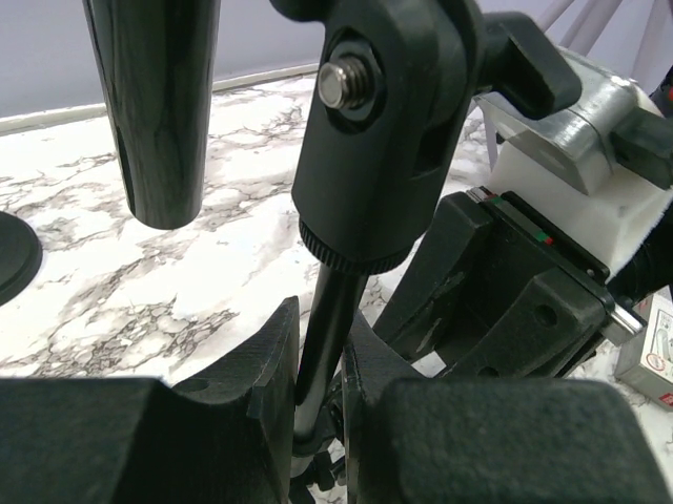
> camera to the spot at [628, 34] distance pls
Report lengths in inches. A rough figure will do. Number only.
21
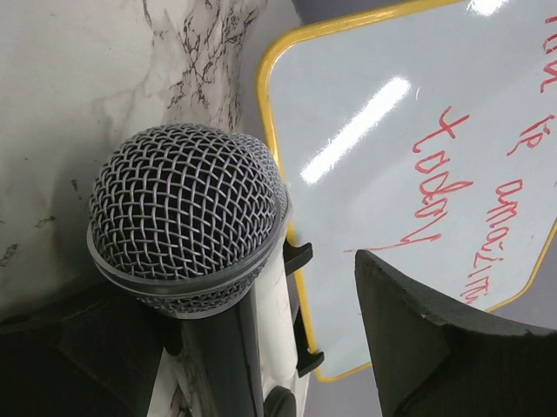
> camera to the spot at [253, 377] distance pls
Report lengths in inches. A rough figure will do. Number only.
6
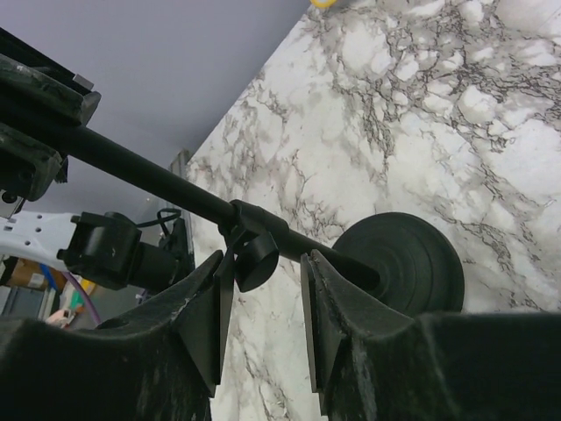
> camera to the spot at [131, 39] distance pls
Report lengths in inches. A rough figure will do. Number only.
22
